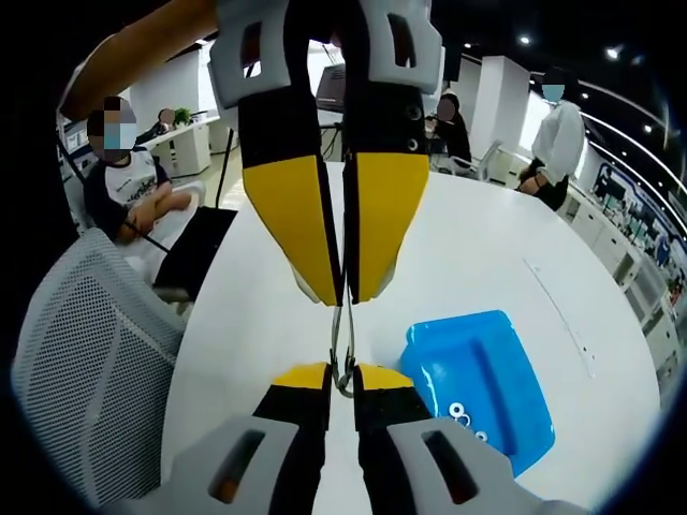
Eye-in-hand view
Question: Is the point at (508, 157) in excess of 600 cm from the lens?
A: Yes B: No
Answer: B

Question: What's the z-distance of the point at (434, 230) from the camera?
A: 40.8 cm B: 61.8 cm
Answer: A

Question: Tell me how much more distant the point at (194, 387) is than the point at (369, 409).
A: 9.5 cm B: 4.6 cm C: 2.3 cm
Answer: A

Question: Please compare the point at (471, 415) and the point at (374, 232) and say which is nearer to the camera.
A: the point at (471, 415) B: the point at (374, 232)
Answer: B

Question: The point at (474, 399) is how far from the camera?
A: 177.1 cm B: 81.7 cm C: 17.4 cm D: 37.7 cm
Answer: C

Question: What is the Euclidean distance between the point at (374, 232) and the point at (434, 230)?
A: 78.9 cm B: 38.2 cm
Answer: B

